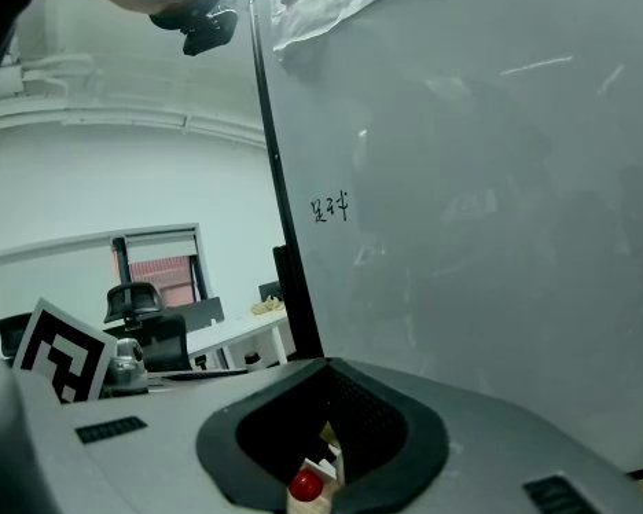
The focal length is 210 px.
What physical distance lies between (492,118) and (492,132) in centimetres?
1.1

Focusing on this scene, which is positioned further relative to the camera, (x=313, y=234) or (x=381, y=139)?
(x=313, y=234)

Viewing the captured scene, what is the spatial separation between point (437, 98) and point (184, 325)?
1338 millimetres

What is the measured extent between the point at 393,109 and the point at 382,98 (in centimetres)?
1.7

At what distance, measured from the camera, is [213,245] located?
2.068 meters

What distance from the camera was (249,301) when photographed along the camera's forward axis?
2.210 metres

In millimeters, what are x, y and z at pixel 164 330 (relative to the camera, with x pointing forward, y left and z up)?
(944, 858, -392)

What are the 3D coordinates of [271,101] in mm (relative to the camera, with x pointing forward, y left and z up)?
(249, 71, 217)

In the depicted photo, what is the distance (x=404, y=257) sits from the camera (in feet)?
0.551

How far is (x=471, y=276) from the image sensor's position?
13.4cm

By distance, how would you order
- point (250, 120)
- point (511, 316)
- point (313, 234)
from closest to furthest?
point (511, 316)
point (313, 234)
point (250, 120)

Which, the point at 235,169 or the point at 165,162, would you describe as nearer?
the point at 165,162

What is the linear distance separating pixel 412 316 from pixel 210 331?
1.864 m

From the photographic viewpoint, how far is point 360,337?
21.0 centimetres

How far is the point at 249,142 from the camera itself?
241.7 cm

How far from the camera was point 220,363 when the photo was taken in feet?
6.350

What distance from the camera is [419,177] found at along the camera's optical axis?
0.150 metres

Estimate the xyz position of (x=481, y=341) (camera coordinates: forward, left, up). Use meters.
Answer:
(0.132, -0.126, -0.067)

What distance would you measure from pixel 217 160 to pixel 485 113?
8.841 feet

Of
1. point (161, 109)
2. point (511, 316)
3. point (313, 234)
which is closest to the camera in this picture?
point (511, 316)

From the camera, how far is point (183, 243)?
1.969 meters

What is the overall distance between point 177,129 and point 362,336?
2.804 metres

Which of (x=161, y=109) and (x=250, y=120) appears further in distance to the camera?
(x=250, y=120)
